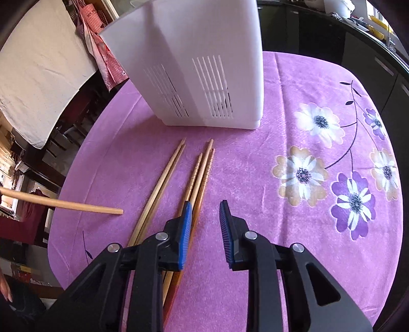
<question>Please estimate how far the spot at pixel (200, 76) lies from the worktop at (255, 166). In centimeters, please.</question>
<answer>About 10.1 centimeters, straight-line.</answer>
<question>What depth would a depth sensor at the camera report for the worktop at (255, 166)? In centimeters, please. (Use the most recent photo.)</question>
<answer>Somewhere near 15.3 centimeters.</answer>
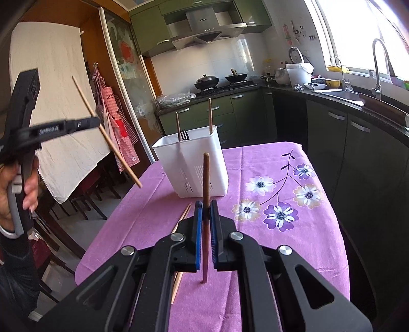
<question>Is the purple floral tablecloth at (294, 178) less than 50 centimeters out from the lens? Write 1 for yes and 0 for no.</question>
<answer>1</answer>
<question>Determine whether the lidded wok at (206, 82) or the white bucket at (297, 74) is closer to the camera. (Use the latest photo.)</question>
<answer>It looks like the white bucket is nearer.</answer>
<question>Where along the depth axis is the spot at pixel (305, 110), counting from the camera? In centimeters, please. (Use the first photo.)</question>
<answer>16.6 centimeters or so.</answer>
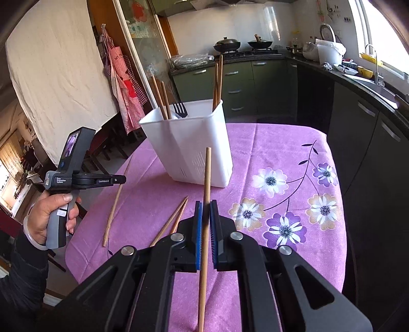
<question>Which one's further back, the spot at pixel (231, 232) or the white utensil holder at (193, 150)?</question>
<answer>The white utensil holder at (193, 150) lies farther out.</answer>
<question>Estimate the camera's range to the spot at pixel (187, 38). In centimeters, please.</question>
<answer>Somewhere near 156.3 centimeters.</answer>
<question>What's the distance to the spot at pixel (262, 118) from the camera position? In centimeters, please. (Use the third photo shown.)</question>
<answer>About 175.6 centimeters from the camera.</answer>
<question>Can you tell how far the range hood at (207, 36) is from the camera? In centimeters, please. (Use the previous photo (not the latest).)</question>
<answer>Estimated at 145.4 centimeters.</answer>
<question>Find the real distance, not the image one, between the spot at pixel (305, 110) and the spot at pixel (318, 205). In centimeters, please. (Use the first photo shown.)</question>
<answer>Looks like 12.6 centimeters.</answer>
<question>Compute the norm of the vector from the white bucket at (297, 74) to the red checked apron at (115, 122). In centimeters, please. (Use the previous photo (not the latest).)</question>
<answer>It comes to 159.5 centimeters.</answer>
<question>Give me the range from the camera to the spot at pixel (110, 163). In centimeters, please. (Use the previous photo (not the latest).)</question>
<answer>204.2 centimeters or so.</answer>
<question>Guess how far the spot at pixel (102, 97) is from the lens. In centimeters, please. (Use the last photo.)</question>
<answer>Maybe 98.1 centimeters.</answer>
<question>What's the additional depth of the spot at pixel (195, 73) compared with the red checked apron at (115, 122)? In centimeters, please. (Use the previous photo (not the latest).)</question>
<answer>Looks like 81.2 centimeters.</answer>
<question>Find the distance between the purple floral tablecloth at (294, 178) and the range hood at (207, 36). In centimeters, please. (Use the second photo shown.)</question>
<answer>About 202.9 centimeters.</answer>
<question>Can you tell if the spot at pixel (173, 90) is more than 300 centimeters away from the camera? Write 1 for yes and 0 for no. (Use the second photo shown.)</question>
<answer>0</answer>
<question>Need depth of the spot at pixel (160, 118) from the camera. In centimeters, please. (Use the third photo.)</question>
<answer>I'd estimate 29.3 centimeters.</answer>
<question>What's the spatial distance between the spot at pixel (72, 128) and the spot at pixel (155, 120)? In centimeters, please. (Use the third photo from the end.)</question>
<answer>It's about 168.6 centimeters.</answer>
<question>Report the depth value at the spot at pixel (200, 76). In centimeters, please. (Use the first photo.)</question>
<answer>About 12.1 centimeters from the camera.</answer>
